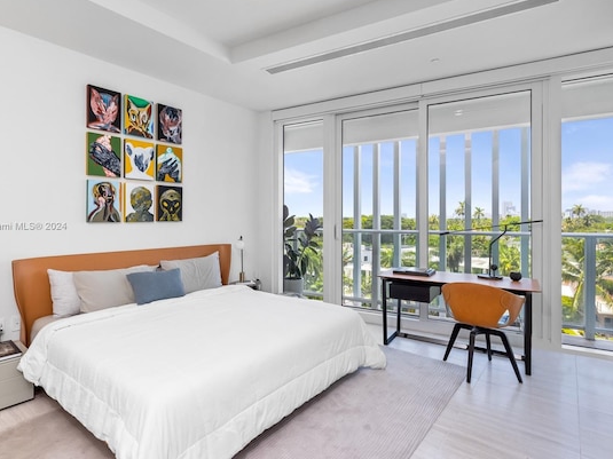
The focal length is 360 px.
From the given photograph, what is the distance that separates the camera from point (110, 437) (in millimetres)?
1663

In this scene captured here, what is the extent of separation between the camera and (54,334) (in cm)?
225

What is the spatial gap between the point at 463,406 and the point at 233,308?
179 centimetres

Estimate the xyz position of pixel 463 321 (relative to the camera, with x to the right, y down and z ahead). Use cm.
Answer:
(126, 74, 301)

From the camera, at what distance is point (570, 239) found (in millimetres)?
3930

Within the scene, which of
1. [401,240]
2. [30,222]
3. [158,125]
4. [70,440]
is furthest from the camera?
[401,240]

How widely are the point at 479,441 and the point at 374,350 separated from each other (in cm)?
102

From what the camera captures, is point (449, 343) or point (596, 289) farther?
point (596, 289)

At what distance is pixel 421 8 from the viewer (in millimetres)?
2536

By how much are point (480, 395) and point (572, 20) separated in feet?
9.17

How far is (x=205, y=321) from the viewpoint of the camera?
258cm

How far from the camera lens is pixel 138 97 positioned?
3.50 m

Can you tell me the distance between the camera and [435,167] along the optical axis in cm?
409

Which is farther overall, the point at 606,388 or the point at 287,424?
the point at 606,388

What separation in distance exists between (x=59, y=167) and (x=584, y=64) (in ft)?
15.2

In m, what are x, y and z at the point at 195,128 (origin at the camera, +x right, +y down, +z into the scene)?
(-1.29, -1.17, 4.13)

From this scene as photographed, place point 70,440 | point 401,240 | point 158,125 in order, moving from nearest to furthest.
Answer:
point 70,440 → point 158,125 → point 401,240

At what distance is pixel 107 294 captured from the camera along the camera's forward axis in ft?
9.33

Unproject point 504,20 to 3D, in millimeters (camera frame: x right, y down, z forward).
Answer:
(1417, -1507, 2682)

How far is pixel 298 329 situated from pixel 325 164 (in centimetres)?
268

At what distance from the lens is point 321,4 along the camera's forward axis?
2725mm

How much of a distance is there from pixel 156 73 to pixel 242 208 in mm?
1906

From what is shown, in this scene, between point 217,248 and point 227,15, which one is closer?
point 227,15
